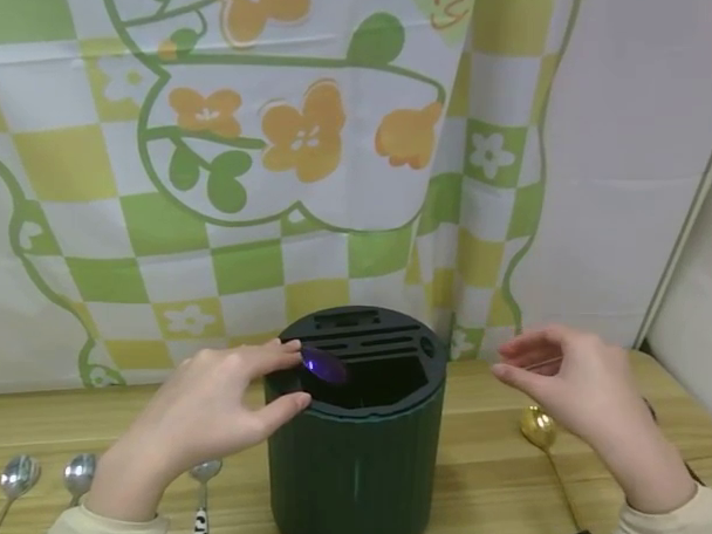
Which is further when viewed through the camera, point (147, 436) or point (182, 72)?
point (182, 72)

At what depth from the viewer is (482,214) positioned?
67.1 centimetres

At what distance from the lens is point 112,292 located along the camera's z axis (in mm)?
574

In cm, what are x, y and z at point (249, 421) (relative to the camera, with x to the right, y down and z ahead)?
(-6.8, 11.0, 35.6)

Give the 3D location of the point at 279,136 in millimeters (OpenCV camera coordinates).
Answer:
(-68, -128, 518)

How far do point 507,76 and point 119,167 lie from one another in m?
0.379

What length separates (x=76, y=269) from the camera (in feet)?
1.816

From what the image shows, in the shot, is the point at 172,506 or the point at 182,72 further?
the point at 172,506

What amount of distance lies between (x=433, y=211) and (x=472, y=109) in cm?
13.3

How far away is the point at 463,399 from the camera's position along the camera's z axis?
0.714m

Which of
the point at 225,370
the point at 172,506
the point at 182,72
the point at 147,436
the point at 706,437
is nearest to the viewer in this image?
the point at 147,436

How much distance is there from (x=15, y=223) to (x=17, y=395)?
0.317m

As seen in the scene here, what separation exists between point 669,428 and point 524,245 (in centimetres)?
28.7

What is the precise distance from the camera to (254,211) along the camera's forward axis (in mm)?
555

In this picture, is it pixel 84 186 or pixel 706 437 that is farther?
pixel 706 437

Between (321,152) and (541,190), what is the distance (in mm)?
265

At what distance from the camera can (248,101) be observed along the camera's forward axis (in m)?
0.496

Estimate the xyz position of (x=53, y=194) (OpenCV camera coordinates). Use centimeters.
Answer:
(-27.0, -7.2, 49.6)

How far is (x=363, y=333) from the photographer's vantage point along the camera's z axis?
1.610 feet

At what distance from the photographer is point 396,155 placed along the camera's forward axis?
56.7cm

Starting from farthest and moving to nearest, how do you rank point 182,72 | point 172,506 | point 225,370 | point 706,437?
point 706,437, point 172,506, point 182,72, point 225,370

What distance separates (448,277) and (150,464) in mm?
508

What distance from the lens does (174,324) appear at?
0.617 meters
